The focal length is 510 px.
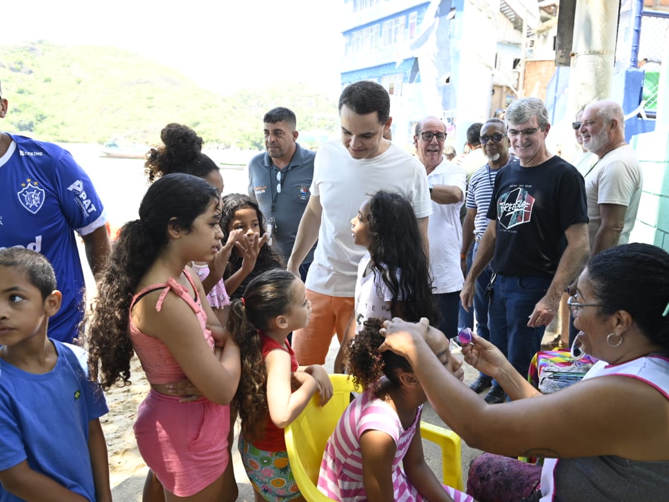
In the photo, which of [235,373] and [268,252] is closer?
[235,373]

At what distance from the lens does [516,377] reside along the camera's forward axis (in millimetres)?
1927

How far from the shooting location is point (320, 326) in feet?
9.28

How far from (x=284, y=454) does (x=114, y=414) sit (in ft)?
7.16

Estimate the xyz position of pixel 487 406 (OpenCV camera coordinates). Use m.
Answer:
(0.42, 0.43, 1.40)

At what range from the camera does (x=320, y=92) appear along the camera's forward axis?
61.7m

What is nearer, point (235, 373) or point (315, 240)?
point (235, 373)

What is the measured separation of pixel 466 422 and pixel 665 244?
10.7 feet

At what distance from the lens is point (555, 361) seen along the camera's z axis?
2.51 meters

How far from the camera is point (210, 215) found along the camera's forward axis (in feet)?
5.79

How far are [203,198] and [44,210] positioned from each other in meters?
0.75

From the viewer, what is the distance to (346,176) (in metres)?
2.76

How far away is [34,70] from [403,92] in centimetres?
3788

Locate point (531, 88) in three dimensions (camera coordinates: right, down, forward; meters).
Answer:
(7.17, -5.90, 18.39)

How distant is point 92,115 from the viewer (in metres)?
44.6

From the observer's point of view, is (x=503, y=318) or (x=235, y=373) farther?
(x=503, y=318)

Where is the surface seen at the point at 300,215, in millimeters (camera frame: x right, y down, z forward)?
(-258, -272, 3933)

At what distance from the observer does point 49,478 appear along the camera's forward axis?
1554 mm

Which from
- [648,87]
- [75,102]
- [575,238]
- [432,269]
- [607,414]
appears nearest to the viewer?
[607,414]

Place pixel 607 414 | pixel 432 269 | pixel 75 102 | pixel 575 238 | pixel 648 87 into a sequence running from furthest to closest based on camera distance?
pixel 75 102, pixel 648 87, pixel 432 269, pixel 575 238, pixel 607 414

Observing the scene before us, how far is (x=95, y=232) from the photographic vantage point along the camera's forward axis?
219 cm

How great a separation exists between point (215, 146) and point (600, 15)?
37.4m

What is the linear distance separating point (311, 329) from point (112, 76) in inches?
2352
